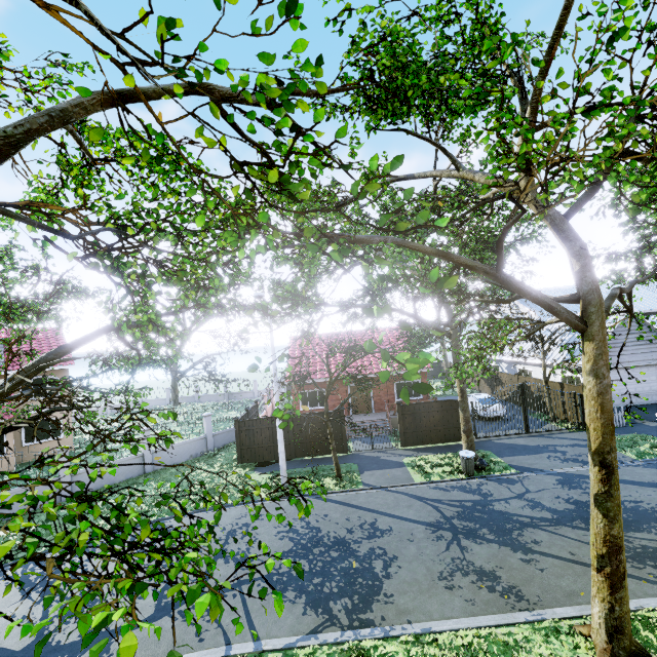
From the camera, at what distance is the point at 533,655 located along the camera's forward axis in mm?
6441

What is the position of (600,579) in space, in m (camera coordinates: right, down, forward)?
(5.16, 4.77, 6.24)

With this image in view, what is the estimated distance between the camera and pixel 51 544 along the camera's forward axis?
323 centimetres

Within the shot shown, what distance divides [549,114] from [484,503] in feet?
41.2

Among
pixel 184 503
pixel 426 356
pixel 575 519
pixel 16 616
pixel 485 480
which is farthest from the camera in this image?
pixel 485 480

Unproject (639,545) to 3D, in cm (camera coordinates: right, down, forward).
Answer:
(872, 610, 923)

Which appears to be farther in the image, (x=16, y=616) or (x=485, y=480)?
(x=485, y=480)

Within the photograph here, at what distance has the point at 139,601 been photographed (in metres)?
8.91

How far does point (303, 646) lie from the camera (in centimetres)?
711

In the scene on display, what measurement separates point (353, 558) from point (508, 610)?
4.08 meters

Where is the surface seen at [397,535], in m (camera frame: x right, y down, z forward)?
(2.26, 6.76, 10.73)

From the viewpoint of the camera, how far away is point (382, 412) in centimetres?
2398

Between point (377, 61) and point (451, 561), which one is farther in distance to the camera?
point (451, 561)

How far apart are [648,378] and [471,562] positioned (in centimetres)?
2019

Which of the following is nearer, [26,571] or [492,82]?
[492,82]

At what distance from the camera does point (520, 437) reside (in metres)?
18.4

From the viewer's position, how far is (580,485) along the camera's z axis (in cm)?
1287

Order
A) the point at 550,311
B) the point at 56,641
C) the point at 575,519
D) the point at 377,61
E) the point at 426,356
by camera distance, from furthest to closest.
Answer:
the point at 575,519
the point at 56,641
the point at 550,311
the point at 377,61
the point at 426,356

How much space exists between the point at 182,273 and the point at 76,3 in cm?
443

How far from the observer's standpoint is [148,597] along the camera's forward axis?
9000 mm

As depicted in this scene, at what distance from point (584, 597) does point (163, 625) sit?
10.1m

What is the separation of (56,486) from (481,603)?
9.28m

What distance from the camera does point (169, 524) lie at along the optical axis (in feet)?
42.3
